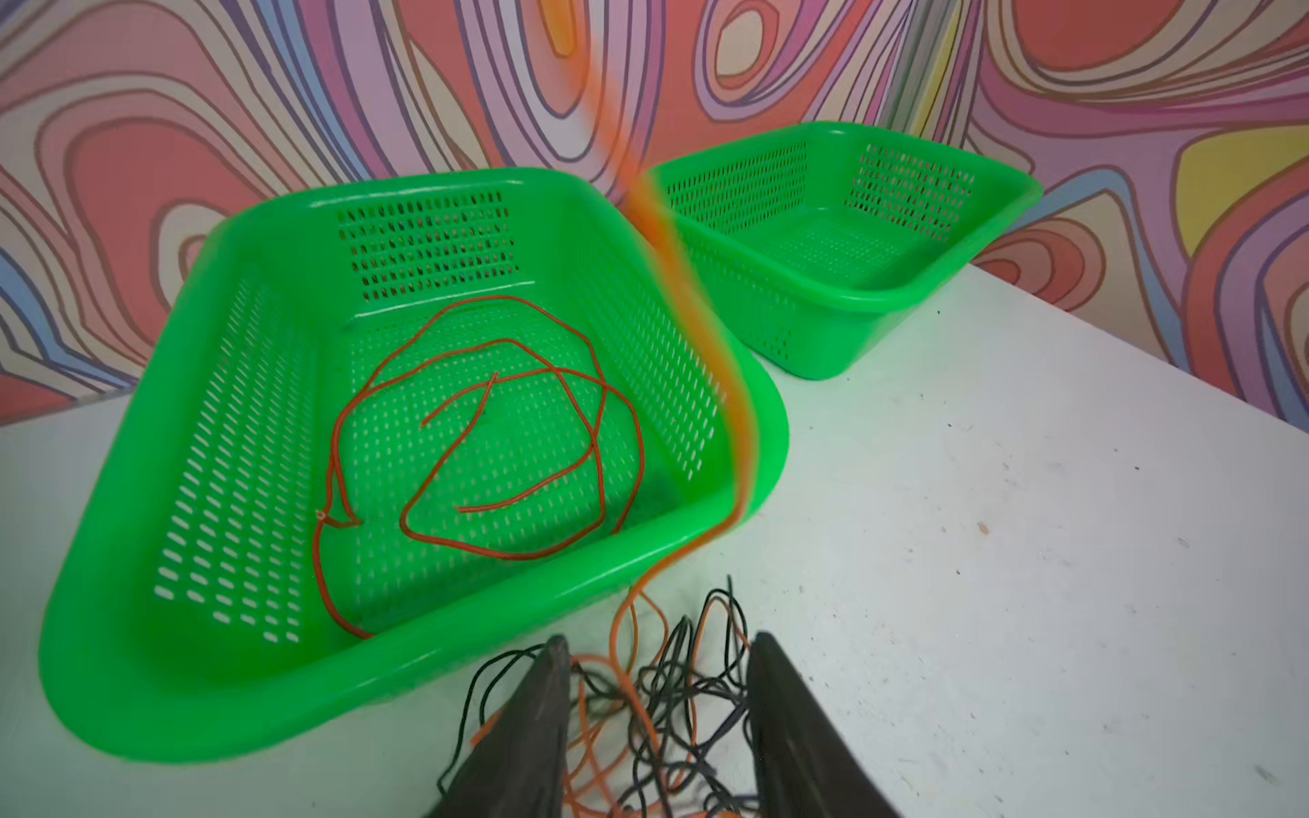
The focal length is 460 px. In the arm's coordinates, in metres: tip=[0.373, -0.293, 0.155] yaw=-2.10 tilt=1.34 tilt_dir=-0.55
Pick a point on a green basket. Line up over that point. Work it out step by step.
Green basket: pixel (198, 657)
Spot straight below the gripper: (632, 815)
Gap right in the picture ≈ -0.150 m
Gap up in the picture ≈ 0.025 m
Picture right, in the arm's axes = (cos(yaw), sin(yaw)) = (cos(-2.10), sin(-2.10)) = (-0.505, -0.863)
Picture up, in the arm's axes = (-sin(yaw), cos(yaw)) = (0.863, -0.505)
Move = gap right × picture right + gap up × picture up = -0.150 × (-0.505, -0.863) + 0.025 × (0.863, -0.505) = (0.097, 0.117) m
Target = tip + move = (0.373, -0.293) + (0.097, 0.117) = (0.470, -0.176) m
Distance to move = √(0.097² + 0.117²) = 0.152 m
Lined up already (within 0.02 m)? 0.152 ≥ 0.02, so no
